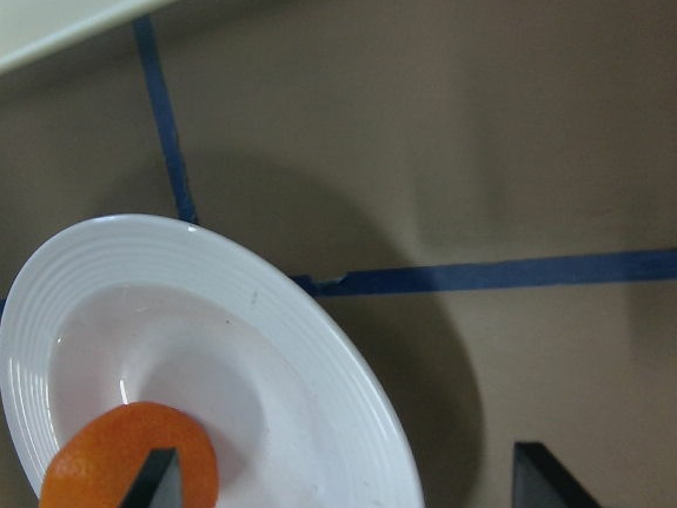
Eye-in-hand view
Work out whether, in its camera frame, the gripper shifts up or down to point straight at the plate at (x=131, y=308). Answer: up
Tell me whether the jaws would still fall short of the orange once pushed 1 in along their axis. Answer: yes
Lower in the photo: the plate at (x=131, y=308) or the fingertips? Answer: the fingertips
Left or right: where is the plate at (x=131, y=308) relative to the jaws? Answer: left
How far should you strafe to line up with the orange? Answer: 3.9 in to the left
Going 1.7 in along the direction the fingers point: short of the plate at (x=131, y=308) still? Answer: yes
